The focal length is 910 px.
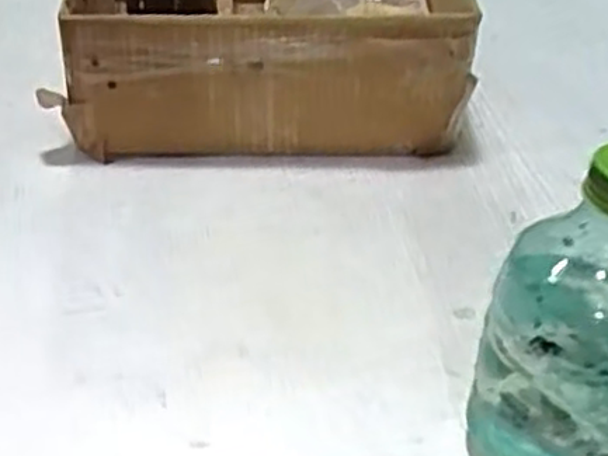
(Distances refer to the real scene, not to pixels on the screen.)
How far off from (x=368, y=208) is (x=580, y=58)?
28.3 centimetres

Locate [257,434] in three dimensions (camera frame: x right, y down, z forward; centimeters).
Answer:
(-2.8, 12.2, 55.0)

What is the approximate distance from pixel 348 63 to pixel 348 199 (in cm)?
10.5

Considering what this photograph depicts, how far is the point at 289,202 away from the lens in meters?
0.707

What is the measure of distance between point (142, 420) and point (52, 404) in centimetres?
5.7

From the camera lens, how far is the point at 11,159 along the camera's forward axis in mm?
734

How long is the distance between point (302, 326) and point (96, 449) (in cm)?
15.9

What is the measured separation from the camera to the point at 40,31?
877 mm

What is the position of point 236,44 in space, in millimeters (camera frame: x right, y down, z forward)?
(-51, -140, 686)

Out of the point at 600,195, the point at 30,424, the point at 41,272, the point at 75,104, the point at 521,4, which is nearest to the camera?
the point at 600,195

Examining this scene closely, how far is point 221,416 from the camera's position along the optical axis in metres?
0.557

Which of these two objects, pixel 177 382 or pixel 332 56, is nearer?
pixel 177 382

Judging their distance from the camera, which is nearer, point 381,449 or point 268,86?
point 381,449

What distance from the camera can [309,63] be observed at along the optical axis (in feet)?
2.291

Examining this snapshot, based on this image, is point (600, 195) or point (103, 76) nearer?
point (600, 195)

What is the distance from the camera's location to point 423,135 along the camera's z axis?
744 millimetres

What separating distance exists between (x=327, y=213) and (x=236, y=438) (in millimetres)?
213

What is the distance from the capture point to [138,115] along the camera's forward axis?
0.718 metres

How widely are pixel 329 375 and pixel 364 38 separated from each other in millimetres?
256

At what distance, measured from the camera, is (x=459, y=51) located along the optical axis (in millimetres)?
690

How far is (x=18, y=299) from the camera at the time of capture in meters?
0.620

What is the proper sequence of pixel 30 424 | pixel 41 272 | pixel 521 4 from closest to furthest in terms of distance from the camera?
pixel 30 424, pixel 41 272, pixel 521 4

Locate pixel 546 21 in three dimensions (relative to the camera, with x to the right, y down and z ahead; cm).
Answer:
(23.5, -20.1, 89.7)
